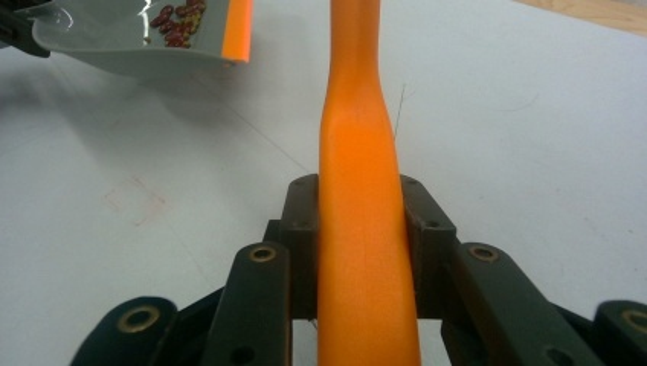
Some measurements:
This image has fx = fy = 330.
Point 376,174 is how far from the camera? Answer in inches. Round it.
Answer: 4 in
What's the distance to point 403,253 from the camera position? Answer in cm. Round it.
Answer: 8 cm
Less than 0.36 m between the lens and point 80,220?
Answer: Yep
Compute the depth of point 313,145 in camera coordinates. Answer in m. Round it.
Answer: 0.24 m
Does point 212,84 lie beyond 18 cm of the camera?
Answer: Yep
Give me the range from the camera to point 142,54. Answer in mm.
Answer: 206 mm
